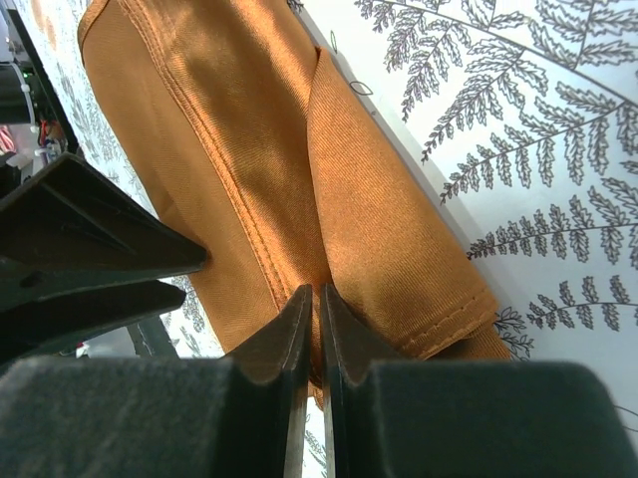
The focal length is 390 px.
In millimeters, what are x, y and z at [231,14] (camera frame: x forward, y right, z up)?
(141, -32, 83)

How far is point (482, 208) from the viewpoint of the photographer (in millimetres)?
101

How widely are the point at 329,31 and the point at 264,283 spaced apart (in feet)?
0.364

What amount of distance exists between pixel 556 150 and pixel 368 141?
4.8cm

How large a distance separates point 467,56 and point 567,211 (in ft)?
0.143

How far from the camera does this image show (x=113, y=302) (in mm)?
203

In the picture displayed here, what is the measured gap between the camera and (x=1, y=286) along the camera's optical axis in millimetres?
134

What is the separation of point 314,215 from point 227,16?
80mm

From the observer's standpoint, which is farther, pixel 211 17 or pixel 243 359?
pixel 211 17

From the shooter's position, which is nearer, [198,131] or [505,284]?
[505,284]

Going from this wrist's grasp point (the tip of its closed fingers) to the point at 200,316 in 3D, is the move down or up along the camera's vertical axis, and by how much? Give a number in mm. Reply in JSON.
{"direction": "down", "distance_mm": 30}

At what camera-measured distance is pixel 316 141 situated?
0.401 ft

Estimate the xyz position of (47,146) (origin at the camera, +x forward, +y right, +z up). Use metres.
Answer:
(0.469, -0.329, 0.117)

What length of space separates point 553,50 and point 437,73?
0.027 m

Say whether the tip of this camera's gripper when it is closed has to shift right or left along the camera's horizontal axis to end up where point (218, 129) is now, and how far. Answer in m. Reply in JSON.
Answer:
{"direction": "left", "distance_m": 0.041}

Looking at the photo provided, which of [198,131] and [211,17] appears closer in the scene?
[211,17]

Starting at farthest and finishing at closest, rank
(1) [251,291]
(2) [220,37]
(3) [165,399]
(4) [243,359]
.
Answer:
(1) [251,291]
(2) [220,37]
(4) [243,359]
(3) [165,399]

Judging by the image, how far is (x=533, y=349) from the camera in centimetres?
10.1

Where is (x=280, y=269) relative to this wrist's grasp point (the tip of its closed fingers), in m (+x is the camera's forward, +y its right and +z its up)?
(0.015, -0.015, 0.008)

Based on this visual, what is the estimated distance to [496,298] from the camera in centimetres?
10.5

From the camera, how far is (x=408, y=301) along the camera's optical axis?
10.9 cm

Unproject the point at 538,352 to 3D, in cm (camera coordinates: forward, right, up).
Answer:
(10.0, 5.7, -2.8)

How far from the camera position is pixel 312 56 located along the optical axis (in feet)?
0.408

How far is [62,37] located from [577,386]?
0.422m

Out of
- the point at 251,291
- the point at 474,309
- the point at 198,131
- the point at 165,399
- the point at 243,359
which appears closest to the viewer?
the point at 165,399

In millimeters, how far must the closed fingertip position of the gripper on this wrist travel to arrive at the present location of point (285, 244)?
23

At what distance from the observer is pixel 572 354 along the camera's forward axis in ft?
0.310
